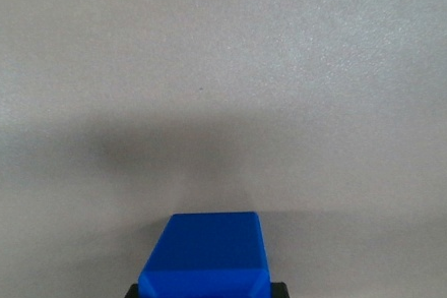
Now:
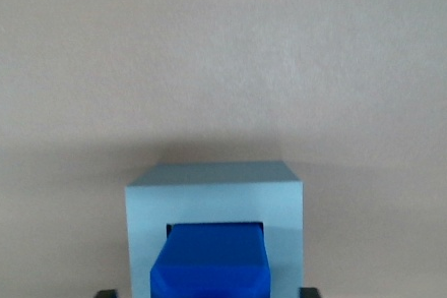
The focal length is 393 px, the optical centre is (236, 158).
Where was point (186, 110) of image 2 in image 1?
out of view
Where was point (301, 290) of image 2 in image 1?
on the gripper
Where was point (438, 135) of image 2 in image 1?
out of view
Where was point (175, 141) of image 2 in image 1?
out of view
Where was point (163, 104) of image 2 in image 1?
out of view
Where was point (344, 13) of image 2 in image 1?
out of view
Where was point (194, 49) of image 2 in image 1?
out of view
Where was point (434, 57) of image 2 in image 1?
out of view
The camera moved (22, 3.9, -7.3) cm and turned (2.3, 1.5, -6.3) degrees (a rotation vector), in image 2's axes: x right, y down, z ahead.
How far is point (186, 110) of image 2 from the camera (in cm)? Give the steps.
Same point in image 1: out of view, so can't triangulate
Depth ≈ 27.2 cm
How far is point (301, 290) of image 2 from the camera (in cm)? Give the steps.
Same point in image 1: it moves with the camera, so can't triangulate
Depth ≈ 13.8 cm
